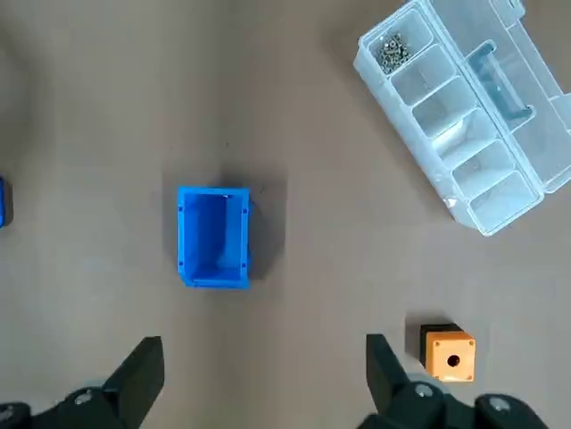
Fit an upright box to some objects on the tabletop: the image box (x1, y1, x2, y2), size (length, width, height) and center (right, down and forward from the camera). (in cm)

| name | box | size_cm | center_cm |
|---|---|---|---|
| blue plastic box | [178, 187, 250, 289] | [17.4, 11.2, 8.2] | [-11.4, 4.0, 59.4] |

